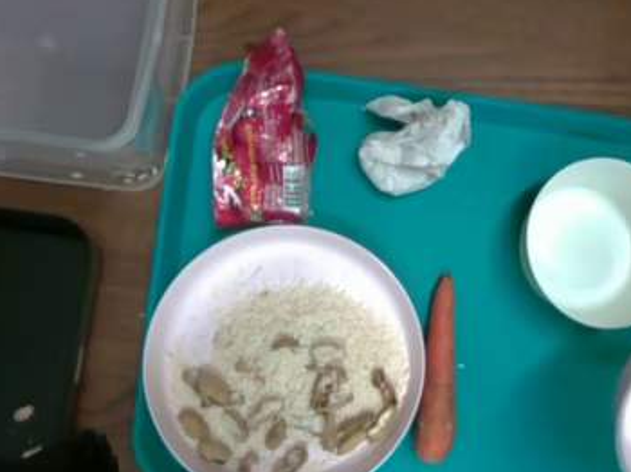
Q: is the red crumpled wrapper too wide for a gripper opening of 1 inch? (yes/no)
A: yes
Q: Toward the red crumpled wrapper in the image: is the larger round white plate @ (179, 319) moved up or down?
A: up
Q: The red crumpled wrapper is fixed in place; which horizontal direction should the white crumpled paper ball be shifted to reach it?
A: left
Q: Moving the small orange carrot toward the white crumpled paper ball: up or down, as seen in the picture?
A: up
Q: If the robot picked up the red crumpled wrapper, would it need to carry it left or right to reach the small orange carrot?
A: right
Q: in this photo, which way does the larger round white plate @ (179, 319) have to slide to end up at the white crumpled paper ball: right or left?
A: right
